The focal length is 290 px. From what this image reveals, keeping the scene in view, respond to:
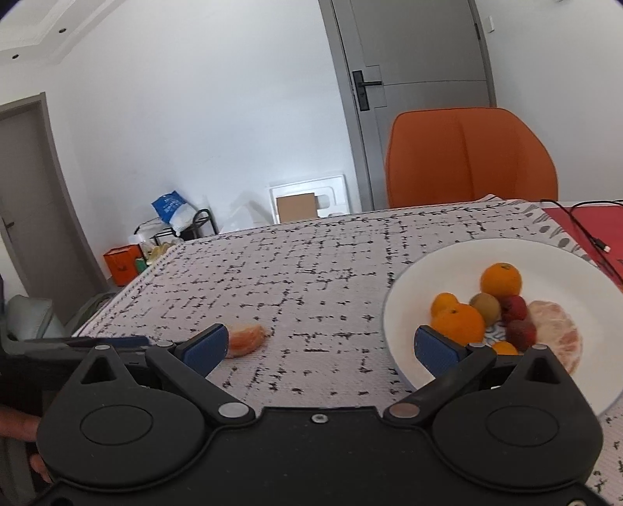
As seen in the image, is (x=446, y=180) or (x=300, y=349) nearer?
(x=300, y=349)

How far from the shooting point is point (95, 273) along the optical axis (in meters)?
2.13

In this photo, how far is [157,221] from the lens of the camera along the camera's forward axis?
1860 mm

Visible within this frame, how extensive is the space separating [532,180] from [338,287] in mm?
621

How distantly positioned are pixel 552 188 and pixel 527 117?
29.16 inches

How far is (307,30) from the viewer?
125.0 centimetres

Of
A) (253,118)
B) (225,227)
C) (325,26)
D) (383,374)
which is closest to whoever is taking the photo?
(383,374)

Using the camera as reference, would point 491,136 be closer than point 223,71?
Yes

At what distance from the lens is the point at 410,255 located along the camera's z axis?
32.6 centimetres

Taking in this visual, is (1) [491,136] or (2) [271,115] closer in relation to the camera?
(1) [491,136]

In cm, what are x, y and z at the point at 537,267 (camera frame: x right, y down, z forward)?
(20.0, 0.9, 21.2)

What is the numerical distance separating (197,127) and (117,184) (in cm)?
92.0

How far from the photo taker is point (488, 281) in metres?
0.21

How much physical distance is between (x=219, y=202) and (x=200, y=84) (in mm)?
807

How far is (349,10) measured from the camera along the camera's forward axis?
1150mm

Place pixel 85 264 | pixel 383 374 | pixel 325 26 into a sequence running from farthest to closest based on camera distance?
pixel 85 264, pixel 325 26, pixel 383 374

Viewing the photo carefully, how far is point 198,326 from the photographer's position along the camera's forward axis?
0.28m

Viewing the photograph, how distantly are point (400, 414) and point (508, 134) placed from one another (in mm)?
795

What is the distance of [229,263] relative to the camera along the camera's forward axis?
416 millimetres

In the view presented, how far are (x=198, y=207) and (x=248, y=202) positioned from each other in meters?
0.39

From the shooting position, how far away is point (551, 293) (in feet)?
0.63

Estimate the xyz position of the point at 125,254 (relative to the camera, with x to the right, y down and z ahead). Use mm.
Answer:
(-1573, -26, 1988)

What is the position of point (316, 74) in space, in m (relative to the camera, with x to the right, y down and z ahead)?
(-0.017, -1.007, 1.378)
